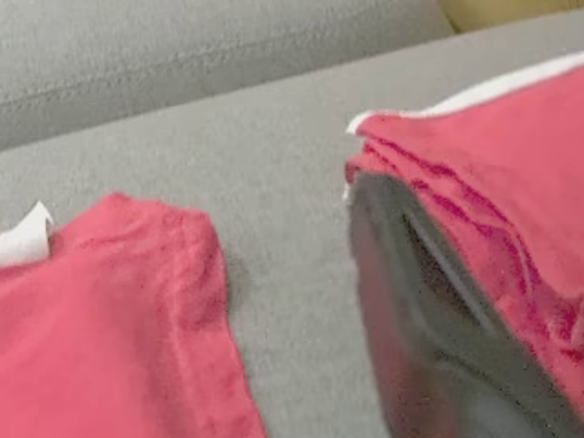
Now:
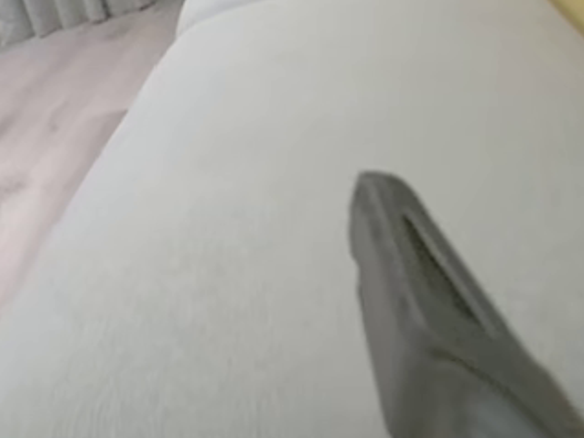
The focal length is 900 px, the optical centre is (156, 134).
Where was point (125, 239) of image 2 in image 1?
out of view
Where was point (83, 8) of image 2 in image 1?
out of view
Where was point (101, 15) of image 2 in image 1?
out of view
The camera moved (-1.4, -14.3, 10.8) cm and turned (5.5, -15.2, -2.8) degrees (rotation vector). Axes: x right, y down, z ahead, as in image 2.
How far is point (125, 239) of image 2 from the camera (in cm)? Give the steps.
Match in image 1: out of view, so can't triangulate
Depth ≈ 72.7 cm
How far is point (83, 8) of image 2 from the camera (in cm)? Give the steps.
Match in image 1: out of view, so can't triangulate
Depth ≈ 371.9 cm
